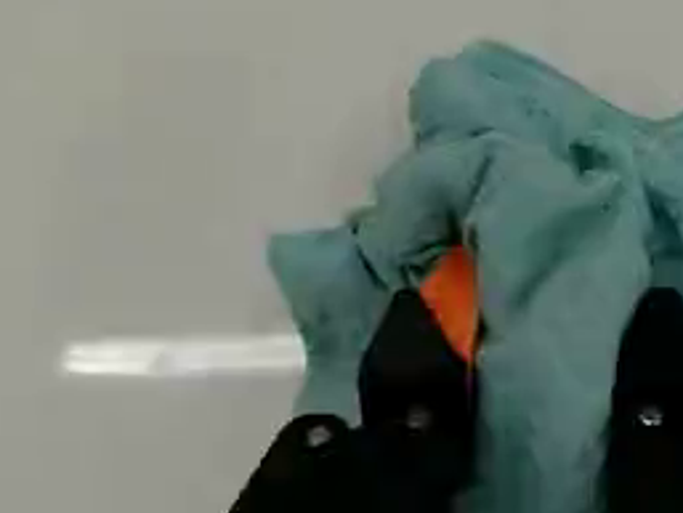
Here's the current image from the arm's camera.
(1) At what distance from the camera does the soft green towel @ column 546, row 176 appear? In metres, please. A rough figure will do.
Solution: 0.16m
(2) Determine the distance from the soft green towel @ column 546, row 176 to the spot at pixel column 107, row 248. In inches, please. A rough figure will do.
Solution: 7in
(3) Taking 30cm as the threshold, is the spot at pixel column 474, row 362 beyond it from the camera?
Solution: no
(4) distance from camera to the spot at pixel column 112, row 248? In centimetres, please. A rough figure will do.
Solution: 26cm
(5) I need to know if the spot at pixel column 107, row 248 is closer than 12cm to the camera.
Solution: no
